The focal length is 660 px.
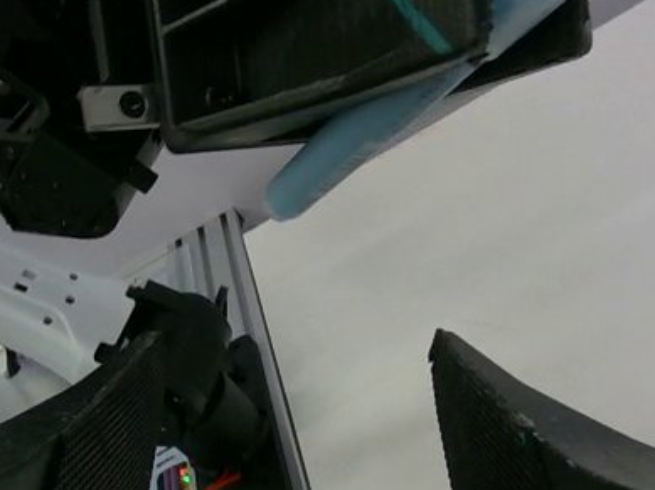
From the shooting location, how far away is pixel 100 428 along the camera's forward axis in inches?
3.92

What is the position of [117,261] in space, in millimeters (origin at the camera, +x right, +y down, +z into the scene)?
(-244, 20, 754)

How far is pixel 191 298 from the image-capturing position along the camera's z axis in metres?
0.432

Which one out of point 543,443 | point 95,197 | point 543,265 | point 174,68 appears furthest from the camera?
point 543,265

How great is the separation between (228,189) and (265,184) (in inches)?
1.63

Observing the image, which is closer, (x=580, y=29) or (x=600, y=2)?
(x=580, y=29)

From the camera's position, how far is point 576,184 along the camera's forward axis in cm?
53.2

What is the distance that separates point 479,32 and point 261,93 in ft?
0.190

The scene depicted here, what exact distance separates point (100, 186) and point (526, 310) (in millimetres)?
322

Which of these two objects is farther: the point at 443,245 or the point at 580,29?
the point at 443,245

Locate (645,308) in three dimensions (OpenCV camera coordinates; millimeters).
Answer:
(206, 42, 429)

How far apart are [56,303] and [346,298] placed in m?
0.247

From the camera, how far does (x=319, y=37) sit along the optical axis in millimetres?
109

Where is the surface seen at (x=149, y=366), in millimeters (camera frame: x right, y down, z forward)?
(-36, 24, 131)

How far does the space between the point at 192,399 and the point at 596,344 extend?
0.260m

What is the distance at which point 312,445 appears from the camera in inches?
18.66

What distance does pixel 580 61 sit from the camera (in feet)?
2.091

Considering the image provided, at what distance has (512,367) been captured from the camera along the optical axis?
1.456ft

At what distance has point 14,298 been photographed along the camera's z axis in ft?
1.263

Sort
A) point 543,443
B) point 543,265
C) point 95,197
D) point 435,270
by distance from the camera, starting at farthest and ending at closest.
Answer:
point 435,270, point 543,265, point 95,197, point 543,443

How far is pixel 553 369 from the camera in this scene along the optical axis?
0.429 meters

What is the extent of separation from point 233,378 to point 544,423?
0.469m
